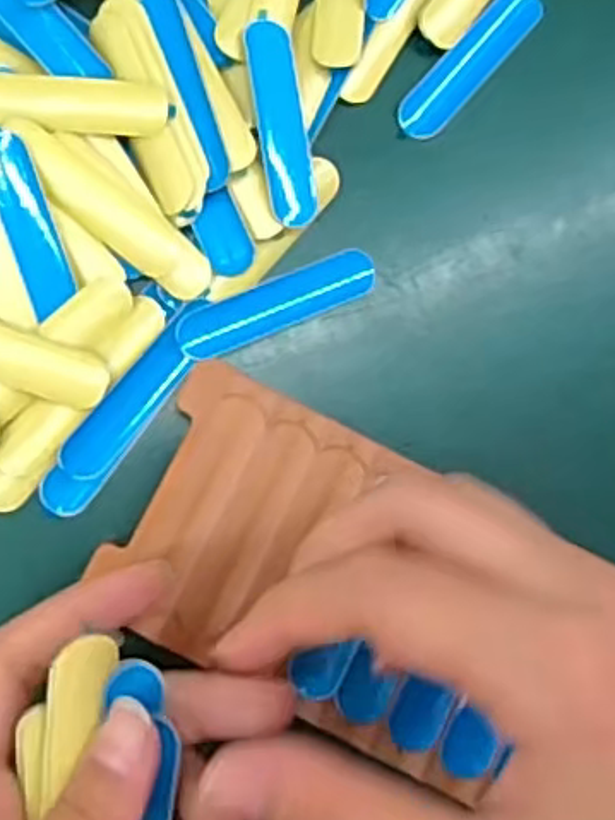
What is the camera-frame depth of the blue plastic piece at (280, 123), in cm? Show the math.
Opposite edges: (264, 19), (297, 228)
Physical span parallel to the image plane ≈ 6.3 cm
Apparent span = sqrt((297 - 264)^2 + (228 - 19)^2) = 212 px
Focal length ≈ 980 px
Depth = focal length * physical span / apparent span = 980 * 6.3 / 212 = 29.1 cm
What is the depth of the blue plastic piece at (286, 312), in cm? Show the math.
Opposite edges: (178, 344), (374, 269)
Physical span parallel to the image plane ≈ 6.2 cm
Apparent span = sqrt((374 - 178)^2 + (344 - 269)^2) = 210 px
Depth = focal length * physical span / apparent span = 980 * 6.2 / 210 = 28.9 cm
